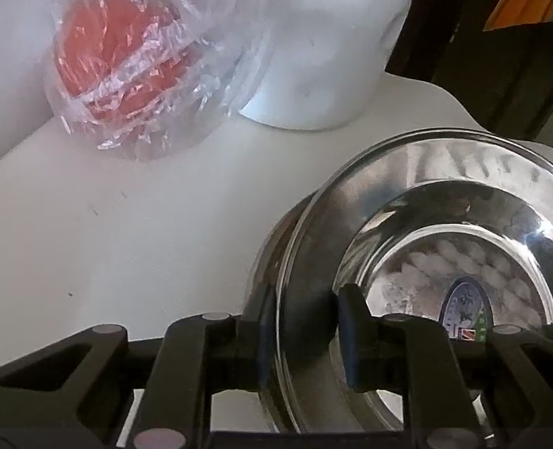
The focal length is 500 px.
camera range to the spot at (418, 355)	9 centimetres.
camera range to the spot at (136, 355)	9 centimetres.
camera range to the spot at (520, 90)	92 centimetres.
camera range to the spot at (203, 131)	25 centimetres.
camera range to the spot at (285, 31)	22 centimetres.
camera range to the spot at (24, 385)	8 centimetres.
